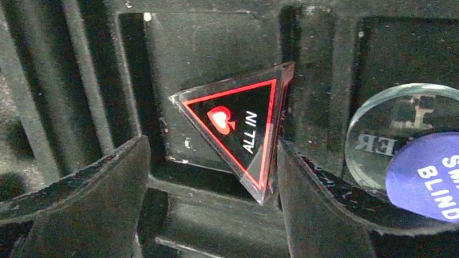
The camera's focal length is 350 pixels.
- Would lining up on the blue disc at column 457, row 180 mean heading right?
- yes
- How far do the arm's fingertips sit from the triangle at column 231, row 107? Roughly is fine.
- about 2 cm
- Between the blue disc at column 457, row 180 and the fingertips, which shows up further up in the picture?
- the fingertips
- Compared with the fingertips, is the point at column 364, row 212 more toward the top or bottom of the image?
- bottom
